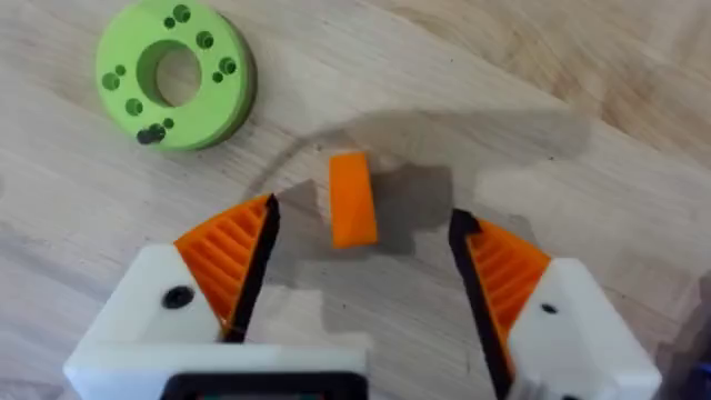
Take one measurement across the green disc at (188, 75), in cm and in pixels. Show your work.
True span: about 9.0 cm
Edge pixels: (97, 75), (254, 75)
Span in pixels = 254 - 97 = 157 px
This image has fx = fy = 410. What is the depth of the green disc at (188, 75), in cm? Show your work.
Depth = focal length * true span / span in pixels = 410 * 9.0 / 157 = 23.5 cm
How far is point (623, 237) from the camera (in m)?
0.262
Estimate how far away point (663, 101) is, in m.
0.252
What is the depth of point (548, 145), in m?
0.256
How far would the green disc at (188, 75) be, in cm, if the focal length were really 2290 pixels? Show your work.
Depth = focal length * true span / span in pixels = 2290 * 9.0 / 157 = 131.3 cm
